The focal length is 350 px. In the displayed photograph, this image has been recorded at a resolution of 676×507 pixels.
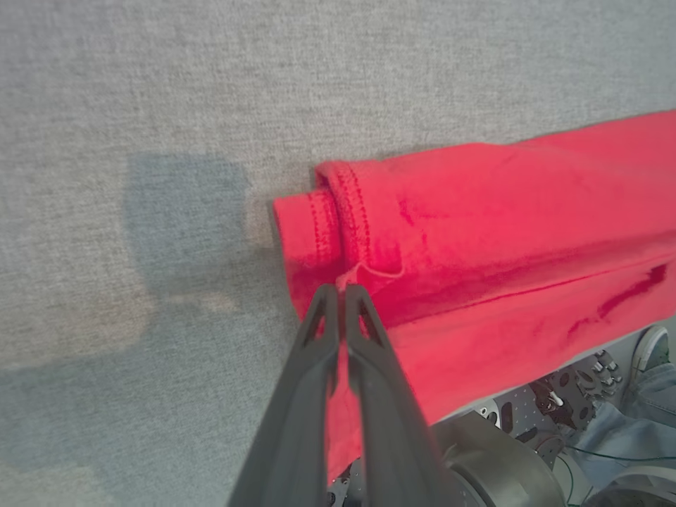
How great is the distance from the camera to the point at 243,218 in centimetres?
13.2

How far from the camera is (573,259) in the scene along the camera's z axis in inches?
6.95

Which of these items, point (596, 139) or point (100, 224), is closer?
point (100, 224)

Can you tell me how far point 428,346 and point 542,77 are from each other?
14.6 cm

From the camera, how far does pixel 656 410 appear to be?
753 mm

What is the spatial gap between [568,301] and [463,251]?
9.2cm

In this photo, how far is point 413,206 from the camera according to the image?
0.141m

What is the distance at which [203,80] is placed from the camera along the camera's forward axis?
12.0cm

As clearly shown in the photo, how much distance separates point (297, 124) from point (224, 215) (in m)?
0.044

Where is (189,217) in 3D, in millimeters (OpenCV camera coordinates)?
(-53, -13, 126)

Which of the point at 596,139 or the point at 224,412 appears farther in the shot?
the point at 596,139

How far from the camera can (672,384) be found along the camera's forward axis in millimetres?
790

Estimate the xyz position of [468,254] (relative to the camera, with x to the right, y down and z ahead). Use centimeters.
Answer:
(5.9, 0.1, 15.5)

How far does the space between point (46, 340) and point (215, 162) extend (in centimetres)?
8.5

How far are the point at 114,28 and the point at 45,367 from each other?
116mm

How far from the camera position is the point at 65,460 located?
0.128m

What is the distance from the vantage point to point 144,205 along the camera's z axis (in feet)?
0.394

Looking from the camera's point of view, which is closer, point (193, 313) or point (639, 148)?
point (193, 313)

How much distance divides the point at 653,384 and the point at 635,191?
38.07 inches

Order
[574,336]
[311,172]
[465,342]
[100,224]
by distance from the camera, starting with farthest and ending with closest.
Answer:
[574,336]
[465,342]
[311,172]
[100,224]

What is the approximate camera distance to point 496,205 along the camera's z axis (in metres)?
0.157

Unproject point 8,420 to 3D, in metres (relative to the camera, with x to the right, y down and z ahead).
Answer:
(-0.117, 0.059, 0.118)

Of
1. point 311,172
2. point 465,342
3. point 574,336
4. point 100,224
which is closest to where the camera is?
point 100,224
